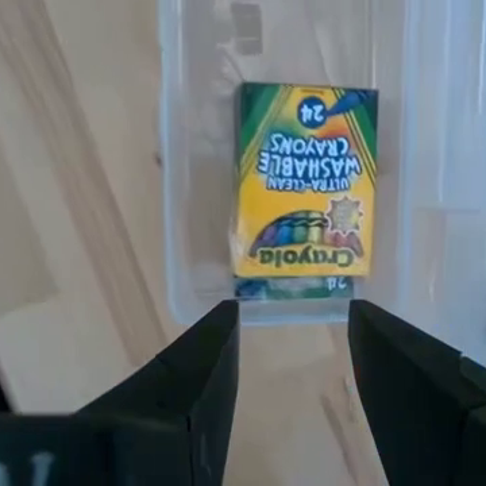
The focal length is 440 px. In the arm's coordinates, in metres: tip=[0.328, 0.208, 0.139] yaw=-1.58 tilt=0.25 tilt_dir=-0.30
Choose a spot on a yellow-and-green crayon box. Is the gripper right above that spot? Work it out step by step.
Yellow-and-green crayon box: at (307, 182)
Where the gripper would land: (264, 251)
Offset right in the picture: about 0.022 m
Offset up in the picture: about 0.035 m
Picture right, in the arm's axes = (cos(yaw), sin(yaw)) = (cos(-1.58), sin(-1.58)) = (-0.009, -1.000)
Picture up, in the arm's axes = (-sin(yaw), cos(yaw)) = (1.000, -0.009)
Move = offset right * picture right + offset up * picture up = 0.022 * (-0.009, -1.000) + 0.035 * (1.000, -0.009) = (0.035, -0.022) m
Goal = tip + move = (0.328, 0.208) + (0.035, -0.022) = (0.363, 0.186) m
Length of the move = sqrt(0.035^2 + (-0.022)^2) = 0.041 m
Lined up (within 0.02 m)? 0.041 >= 0.02, so no
